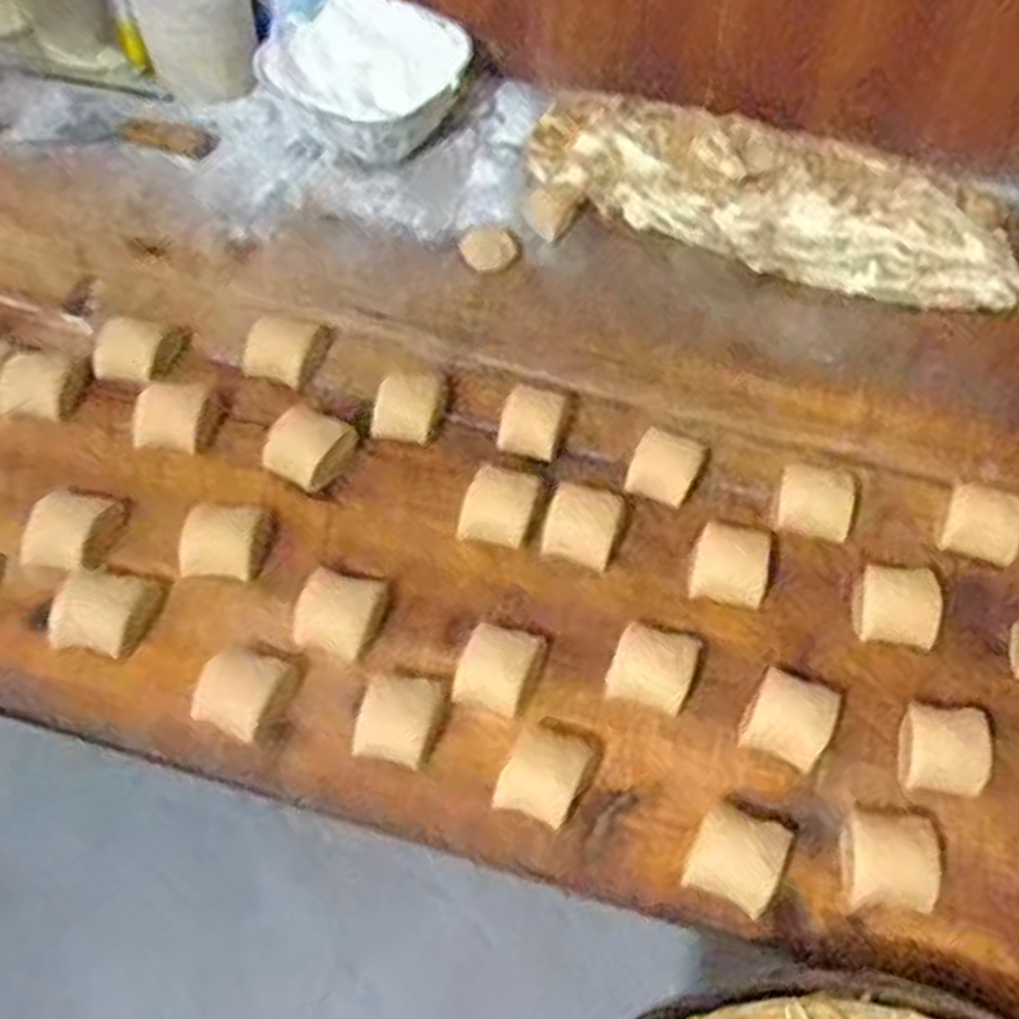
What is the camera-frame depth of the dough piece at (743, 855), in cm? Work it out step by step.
Edge pixels: (779, 822), (739, 910)
Actual size across the view ≈ 6.1 cm
Size in the image = √((779 - 739)² + (910 - 822)²) = 97 px
Focal length ≈ 1000 px
Distance = focal length × actual size / size in the image = 1000 × 6.1 / 97 = 62.9 cm
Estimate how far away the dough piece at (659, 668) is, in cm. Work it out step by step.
Edge pixels: (613, 655), (694, 679)
Actual size across the view ≈ 5.9 cm
Size in the image = √((694 - 613)² + (679 - 655)²) = 84 px
Distance = focal length × actual size / size in the image = 1000 × 5.9 / 84 = 70.2 cm
